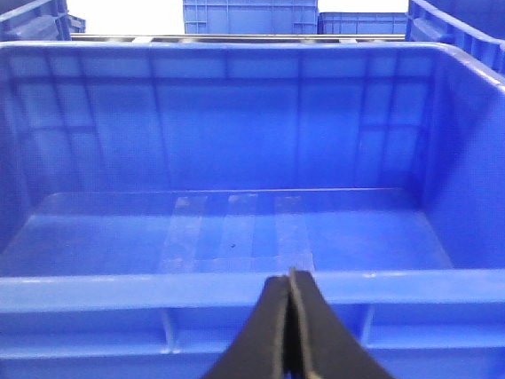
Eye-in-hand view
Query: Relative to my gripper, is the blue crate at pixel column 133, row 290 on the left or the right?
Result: left
